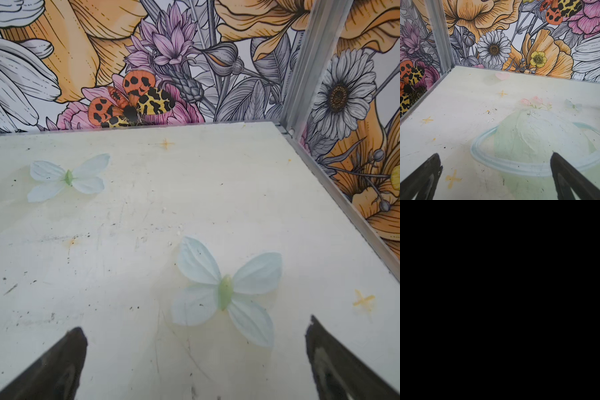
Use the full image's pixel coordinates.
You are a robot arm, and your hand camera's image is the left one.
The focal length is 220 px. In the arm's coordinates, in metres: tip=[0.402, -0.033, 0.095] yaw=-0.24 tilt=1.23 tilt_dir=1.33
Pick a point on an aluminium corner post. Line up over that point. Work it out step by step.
Aluminium corner post: at (298, 68)
Where the gripper would land: (191, 378)
Error right in the image ≈ 0.184 m
Error up in the image ≈ 0.409 m
Image right, in the arm's axes = (cos(yaw), sin(yaw)) = (cos(-0.24), sin(-0.24)) = (0.971, -0.238)
Image up, in the arm's axes = (-sin(yaw), cos(yaw)) = (0.238, 0.971)
Move = error right × image right + error up × image up = 0.184 × (0.971, -0.238) + 0.409 × (0.238, 0.971) = (0.276, 0.353) m
New position = tip + move = (0.402, -0.033) + (0.276, 0.353) = (0.678, 0.320) m
Distance to move = √(0.276² + 0.353²) = 0.448 m
Lined up to begin with (within 0.02 m)? 0.448 ≥ 0.02, so no
